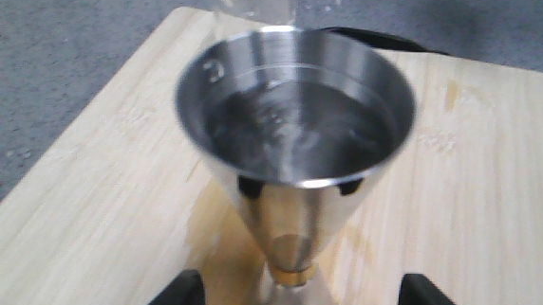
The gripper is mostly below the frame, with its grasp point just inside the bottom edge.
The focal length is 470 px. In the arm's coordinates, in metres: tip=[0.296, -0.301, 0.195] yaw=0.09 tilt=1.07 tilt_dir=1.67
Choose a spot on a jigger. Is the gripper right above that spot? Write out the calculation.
Jigger: pixel (296, 115)
Where the gripper would land: (302, 304)
Gap right in the image: about -0.001 m
Gap up in the image: about 0.028 m
Image right, in the arm's axes = (cos(yaw), sin(yaw)) = (cos(0.09), sin(0.09)) = (0.996, 0.090)
Image up, in the arm's axes = (-sin(yaw), cos(yaw)) = (-0.090, 0.996)
Move = gap right * image right + gap up * image up = -0.001 * (0.996, 0.090) + 0.028 * (-0.090, 0.996) = (-0.004, 0.028) m
Goal = tip + move = (0.296, -0.301) + (-0.004, 0.028) = (0.292, -0.273) m
Distance to move = sqrt((-0.004)^2 + 0.028^2) = 0.028 m
Lined up (within 0.02 m)? 0.028 >= 0.02, so no
